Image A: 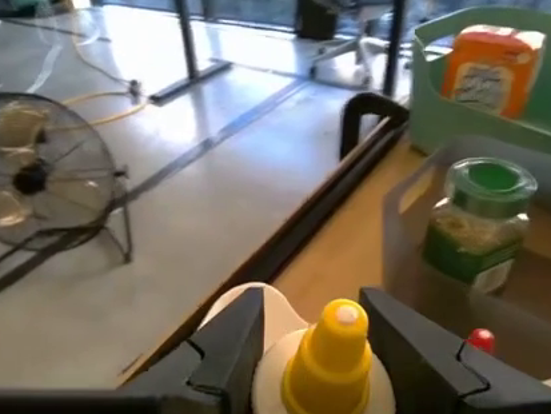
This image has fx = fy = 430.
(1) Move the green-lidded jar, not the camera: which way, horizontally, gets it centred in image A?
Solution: left
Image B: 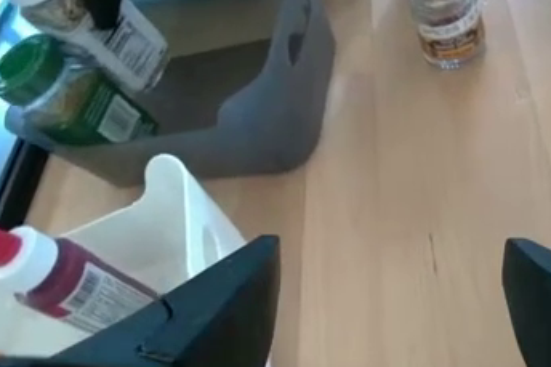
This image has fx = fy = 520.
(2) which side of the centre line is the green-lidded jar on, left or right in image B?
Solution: left
